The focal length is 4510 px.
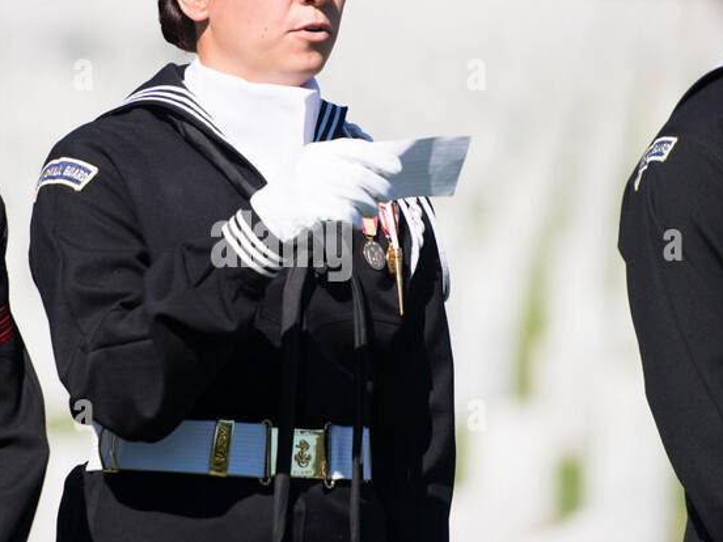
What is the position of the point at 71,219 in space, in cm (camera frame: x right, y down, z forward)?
(-50, -9, 784)

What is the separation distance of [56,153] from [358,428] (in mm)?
773

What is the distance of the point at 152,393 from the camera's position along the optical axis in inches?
289

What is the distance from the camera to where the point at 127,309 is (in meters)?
7.56

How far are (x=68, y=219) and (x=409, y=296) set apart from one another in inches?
27.6

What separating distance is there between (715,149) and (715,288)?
0.37 meters

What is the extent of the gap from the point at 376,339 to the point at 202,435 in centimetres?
43

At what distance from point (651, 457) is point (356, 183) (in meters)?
10.5

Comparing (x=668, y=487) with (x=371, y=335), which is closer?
(x=371, y=335)

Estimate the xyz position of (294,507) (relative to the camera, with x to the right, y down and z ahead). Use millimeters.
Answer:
(-116, 407, 7766)

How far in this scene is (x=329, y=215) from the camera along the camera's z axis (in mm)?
7349

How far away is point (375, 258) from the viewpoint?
319 inches

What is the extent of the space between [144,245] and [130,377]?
56cm

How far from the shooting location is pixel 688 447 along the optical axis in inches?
309

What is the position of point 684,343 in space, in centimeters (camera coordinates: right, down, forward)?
(56, 13, 789)

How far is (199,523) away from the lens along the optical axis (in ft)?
25.2

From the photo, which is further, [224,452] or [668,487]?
[668,487]

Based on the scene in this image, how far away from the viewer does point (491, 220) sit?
36279mm

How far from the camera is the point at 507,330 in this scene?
1008 inches

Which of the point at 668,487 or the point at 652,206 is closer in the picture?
the point at 652,206

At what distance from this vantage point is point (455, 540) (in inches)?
679
